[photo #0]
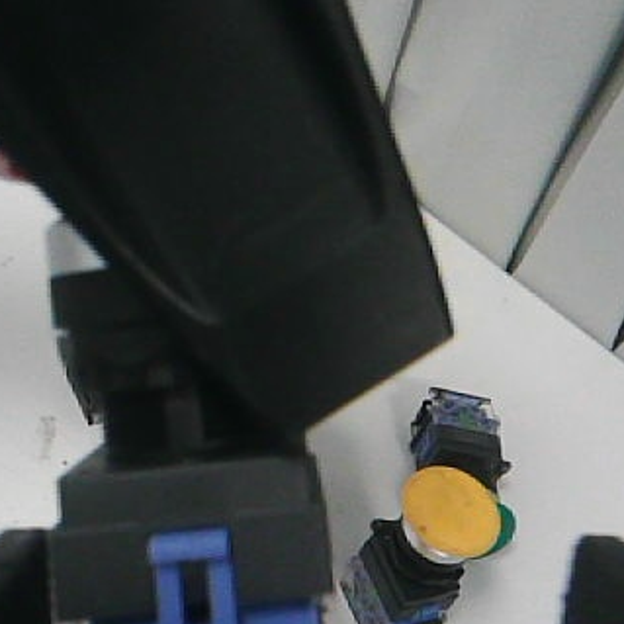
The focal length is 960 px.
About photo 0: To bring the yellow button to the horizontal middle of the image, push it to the left.
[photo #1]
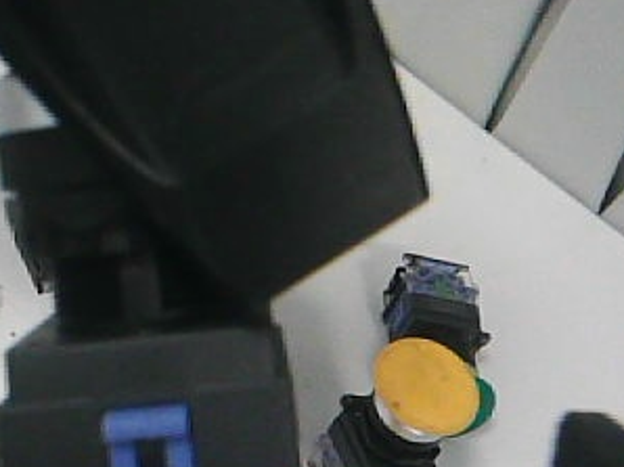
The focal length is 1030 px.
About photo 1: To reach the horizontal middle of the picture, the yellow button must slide left.
